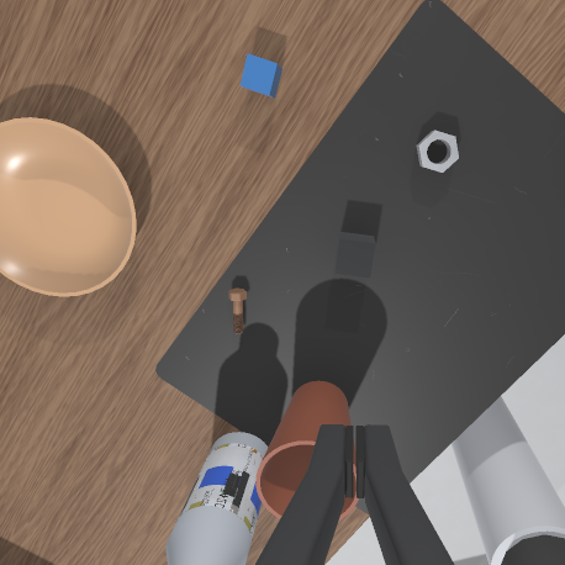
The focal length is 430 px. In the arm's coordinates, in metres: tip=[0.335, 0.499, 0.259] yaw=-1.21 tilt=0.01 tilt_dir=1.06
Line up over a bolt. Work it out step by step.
Bolt: pixel (237, 307)
Going straight down, the gripper lands at: (355, 269)
Gap right in the image ≈ -0.094 m
Gap up in the image ≈ -0.036 m
Image right, in the arm's axes = (cos(yaw), sin(yaw)) = (cos(-1.21), sin(-1.21)) = (0.353, -0.936)
Image up, in the arm's axes = (-sin(yaw), cos(yaw)) = (0.936, 0.353)
Move = gap right × image right + gap up × image up = -0.094 × (0.353, -0.936) + (-0.036) × (0.936, 0.353) = (-0.067, 0.075) m
New position = tip + move = (0.335, 0.499) + (-0.067, 0.075) = (0.268, 0.574) m
Length of the move = √((-0.067)² + 0.075²) = 0.101 m
Lined up to begin with (within 0.02 m)? 0.101 ≥ 0.02, so no
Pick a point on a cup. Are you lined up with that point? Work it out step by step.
Cup: pixel (300, 429)
Going straight down, the gripper lands at: (355, 269)
Gap right in the image ≈ -0.037 m
Gap up in the image ≈ -0.099 m
Image right, in the arm's axes = (cos(yaw), sin(yaw)) = (cos(-1.21), sin(-1.21)) = (0.353, -0.936)
Image up, in the arm's axes = (-sin(yaw), cos(yaw)) = (0.936, 0.353)
Move = gap right × image right + gap up × image up = -0.037 × (0.353, -0.936) + (-0.099) × (0.936, 0.353) = (-0.106, 0.000) m
New position = tip + move = (0.335, 0.499) + (-0.106, 0.000) = (0.229, 0.499) m
Length of the move = √((-0.106)² + 0.000²) = 0.106 m
Lined up (within 0.02 m)? 0.106 ≥ 0.02, so no
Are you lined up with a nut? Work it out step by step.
Nut: pixel (450, 151)
Going straight down, the gripper lands at: (355, 269)
Gap right in the image ≈ 0.067 m
Gap up in the image ≈ 0.082 m
Image right, in the arm's axes = (cos(yaw), sin(yaw)) = (cos(-1.21), sin(-1.21)) = (0.353, -0.936)
Image up, in the arm's axes = (-sin(yaw), cos(yaw)) = (0.936, 0.353)
Move = gap right × image right + gap up × image up = 0.067 × (0.353, -0.936) + 0.082 × (0.936, 0.353) = (0.100, -0.034) m
New position = tip + move = (0.335, 0.499) + (0.100, -0.034) = (0.435, 0.465) m
Length of the move = √(0.100² + (-0.034)²) = 0.106 m
Lined up (within 0.02 m)? 0.106 ≥ 0.02, so no
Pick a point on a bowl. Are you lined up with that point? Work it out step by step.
Bowl: pixel (47, 206)
Going straight down, the gripper lands at: (355, 269)
Gap right in the image ≈ -0.236 m
Gap up in the image ≈ 0.045 m
Image right, in the arm's axes = (cos(yaw), sin(yaw)) = (cos(-1.21), sin(-1.21)) = (0.353, -0.936)
Image up, in the arm's axes = (-sin(yaw), cos(yaw)) = (0.936, 0.353)
Move = gap right × image right + gap up × image up = -0.236 × (0.353, -0.936) + 0.045 × (0.936, 0.353) = (-0.041, 0.237) m
New position = tip + move = (0.335, 0.499) + (-0.041, 0.237) = (0.294, 0.736) m
Length of the move = √((-0.041)² + 0.237²) = 0.241 m
Lined up (within 0.02 m)? 0.241 ≥ 0.02, so no
